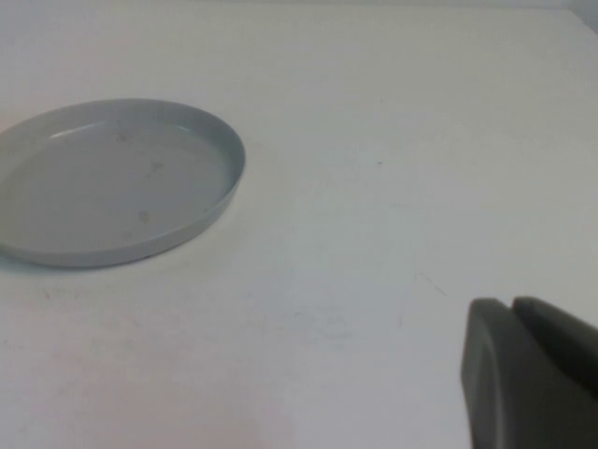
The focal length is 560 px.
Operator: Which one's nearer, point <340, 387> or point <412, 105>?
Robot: point <340, 387>
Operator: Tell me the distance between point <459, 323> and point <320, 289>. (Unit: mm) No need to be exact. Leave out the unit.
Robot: 73
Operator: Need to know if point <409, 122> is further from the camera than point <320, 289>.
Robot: yes
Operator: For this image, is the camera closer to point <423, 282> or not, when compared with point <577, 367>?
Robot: no
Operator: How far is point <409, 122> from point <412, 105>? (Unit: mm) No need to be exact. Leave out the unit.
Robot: 29
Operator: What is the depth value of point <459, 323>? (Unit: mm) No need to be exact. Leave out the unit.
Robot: 288
